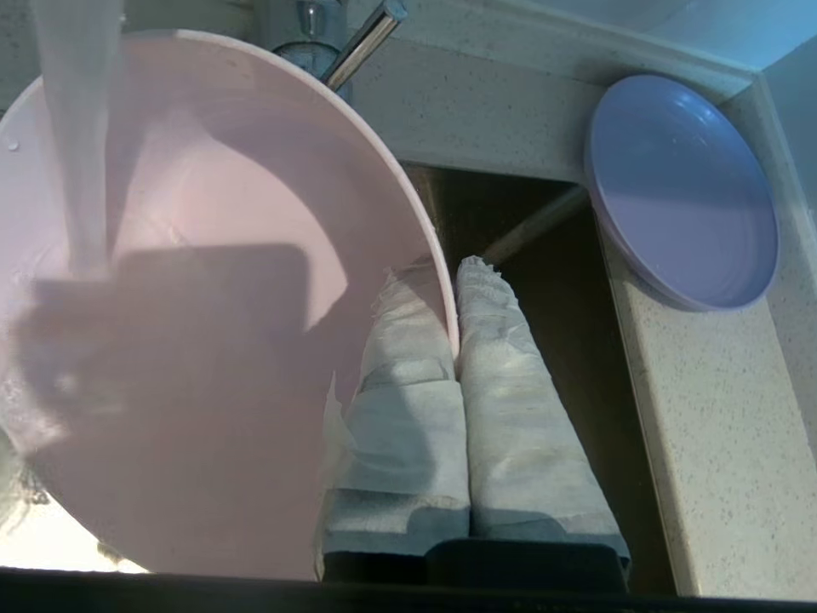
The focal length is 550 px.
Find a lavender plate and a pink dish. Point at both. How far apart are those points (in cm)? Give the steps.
Lavender plate: at (683, 187), depth ~ 47.2 cm
Pink dish: at (186, 341), depth ~ 15.8 cm
Difference across the image ~ 33.4 cm
Depth difference = 47.2 - 15.8 = 31.4 cm
Total distance = sqrt(difference across the image**2 + depth difference**2) = sqrt(33.4**2 + 31.4**2) = 45.8 cm
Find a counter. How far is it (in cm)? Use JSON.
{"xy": [722, 409], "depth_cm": 42.5}
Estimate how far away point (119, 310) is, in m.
0.152
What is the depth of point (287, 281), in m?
0.155
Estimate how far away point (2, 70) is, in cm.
28.2
